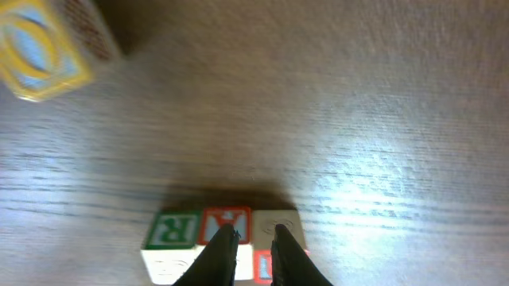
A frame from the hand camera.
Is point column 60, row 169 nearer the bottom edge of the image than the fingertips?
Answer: No.
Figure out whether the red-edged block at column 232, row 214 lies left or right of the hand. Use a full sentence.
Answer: To center on the red-edged block at column 232, row 214, the arm must translate left.
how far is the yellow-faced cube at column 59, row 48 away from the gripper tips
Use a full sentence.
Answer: The gap from the gripper tips to the yellow-faced cube at column 59, row 48 is around 9.6 centimeters.
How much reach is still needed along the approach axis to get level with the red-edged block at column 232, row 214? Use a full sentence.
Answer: Along the tool axis, the red-edged block at column 232, row 214 sits beyond the tool tip by 5.2 centimeters.
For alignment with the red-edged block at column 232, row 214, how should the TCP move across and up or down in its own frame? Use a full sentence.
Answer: The gripper should go 1.2 centimeters to the left and 3.4 centimeters down.
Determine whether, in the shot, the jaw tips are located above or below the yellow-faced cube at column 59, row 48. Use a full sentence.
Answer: The jaw tips appear below the yellow-faced cube at column 59, row 48 in the shot.
